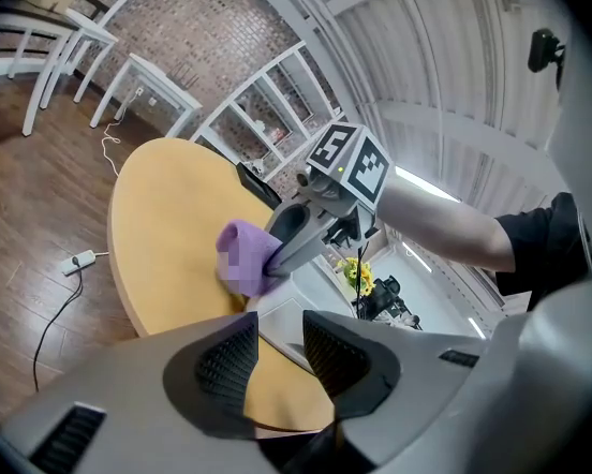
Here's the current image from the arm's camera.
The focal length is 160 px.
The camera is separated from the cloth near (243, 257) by 17 cm.
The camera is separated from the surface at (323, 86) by 189 cm.
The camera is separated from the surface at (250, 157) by 224 cm.
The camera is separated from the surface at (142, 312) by 10 cm.
